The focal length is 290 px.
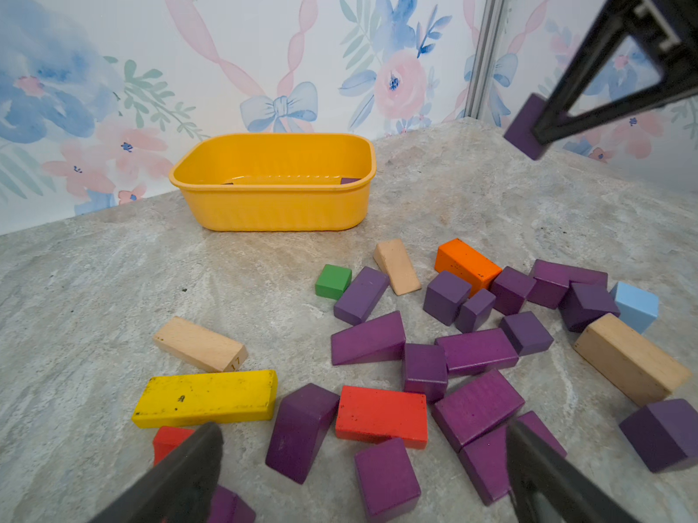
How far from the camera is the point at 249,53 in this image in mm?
463

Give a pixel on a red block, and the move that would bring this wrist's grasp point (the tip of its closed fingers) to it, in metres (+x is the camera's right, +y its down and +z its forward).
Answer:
(380, 414), offset (0.016, 0.045, 0.100)

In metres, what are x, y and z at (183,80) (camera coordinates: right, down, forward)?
(-0.235, -0.243, 0.438)

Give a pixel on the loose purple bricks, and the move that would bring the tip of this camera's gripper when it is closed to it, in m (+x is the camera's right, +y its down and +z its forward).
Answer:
(301, 430), offset (-0.034, 0.047, 0.088)

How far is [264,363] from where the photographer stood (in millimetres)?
243

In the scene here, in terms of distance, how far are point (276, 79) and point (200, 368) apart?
447 millimetres

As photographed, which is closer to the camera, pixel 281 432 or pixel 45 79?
pixel 281 432

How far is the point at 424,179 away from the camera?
1.559 ft

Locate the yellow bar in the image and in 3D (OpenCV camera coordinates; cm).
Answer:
[205,398], at (-9.9, 8.9, 20.9)

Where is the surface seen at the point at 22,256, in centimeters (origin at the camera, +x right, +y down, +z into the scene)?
(-37.1, -0.5, 35.5)

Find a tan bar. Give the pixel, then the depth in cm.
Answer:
[199, 344], 24.1 cm

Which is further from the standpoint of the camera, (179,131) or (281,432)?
(179,131)

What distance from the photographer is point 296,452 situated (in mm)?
183

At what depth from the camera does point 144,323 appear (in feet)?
0.912

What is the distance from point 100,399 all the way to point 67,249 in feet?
0.746

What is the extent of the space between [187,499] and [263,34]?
54.7 centimetres

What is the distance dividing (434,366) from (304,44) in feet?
1.695

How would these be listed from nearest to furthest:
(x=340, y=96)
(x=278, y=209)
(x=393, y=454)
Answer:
(x=393, y=454)
(x=278, y=209)
(x=340, y=96)

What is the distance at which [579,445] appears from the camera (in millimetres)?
188

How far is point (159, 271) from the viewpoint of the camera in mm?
330

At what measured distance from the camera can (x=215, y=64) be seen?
0.448m
